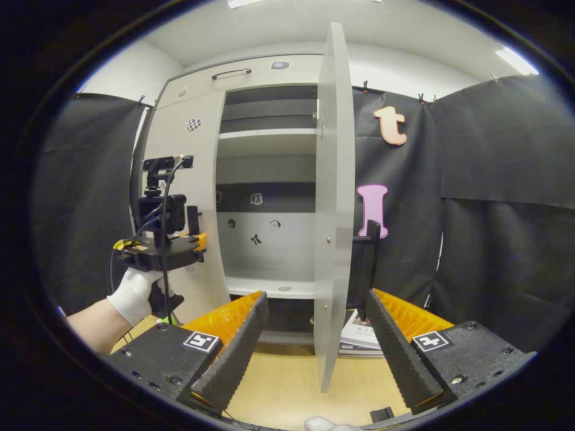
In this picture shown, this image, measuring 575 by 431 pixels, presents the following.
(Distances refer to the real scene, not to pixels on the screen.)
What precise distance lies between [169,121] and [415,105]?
1293 mm

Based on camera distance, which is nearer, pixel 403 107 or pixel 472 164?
pixel 472 164

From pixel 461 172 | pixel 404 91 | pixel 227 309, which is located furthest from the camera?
pixel 404 91

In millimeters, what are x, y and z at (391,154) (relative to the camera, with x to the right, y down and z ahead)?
(551, -387, 885)

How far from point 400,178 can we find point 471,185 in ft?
1.335

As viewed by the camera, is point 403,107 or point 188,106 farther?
point 403,107

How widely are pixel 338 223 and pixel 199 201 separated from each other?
375 millimetres

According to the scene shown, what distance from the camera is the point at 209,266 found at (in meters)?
0.464

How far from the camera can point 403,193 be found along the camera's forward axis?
0.894 meters

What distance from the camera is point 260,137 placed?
0.460 m

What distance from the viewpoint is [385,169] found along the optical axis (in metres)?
0.896

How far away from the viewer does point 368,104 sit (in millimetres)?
879

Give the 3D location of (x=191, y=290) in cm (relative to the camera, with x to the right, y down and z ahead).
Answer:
(-29.7, 24.9, 48.8)

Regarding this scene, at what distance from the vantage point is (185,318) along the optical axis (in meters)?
0.518

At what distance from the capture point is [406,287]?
0.963m

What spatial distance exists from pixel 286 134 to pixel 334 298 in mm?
410

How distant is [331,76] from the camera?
0.163 meters

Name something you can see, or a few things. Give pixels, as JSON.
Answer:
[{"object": "dangling cable", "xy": [165, 196]}]
